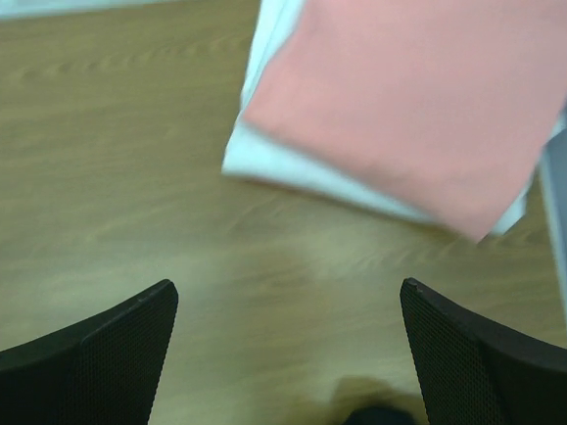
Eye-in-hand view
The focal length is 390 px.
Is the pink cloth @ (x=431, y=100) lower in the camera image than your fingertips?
No.
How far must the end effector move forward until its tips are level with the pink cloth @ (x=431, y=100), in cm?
21.2 centimeters.
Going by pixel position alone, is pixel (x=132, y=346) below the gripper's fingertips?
Yes.
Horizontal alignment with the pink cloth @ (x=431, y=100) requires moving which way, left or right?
Right.
